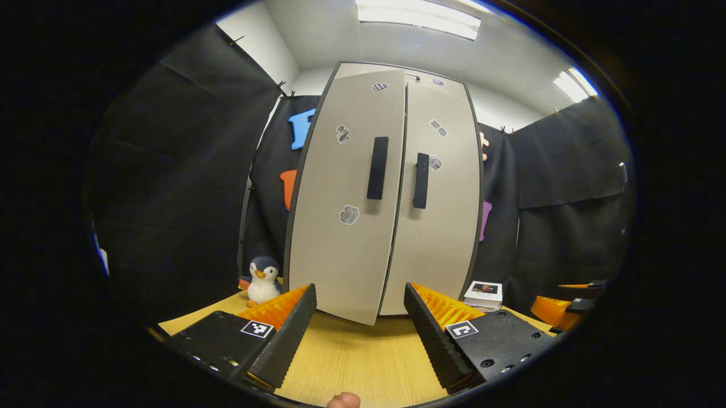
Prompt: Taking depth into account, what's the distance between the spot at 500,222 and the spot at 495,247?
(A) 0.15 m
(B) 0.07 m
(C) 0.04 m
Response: (A)

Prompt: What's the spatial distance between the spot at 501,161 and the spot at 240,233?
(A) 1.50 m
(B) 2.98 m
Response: (A)

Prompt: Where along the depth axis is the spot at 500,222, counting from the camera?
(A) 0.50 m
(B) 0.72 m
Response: (B)

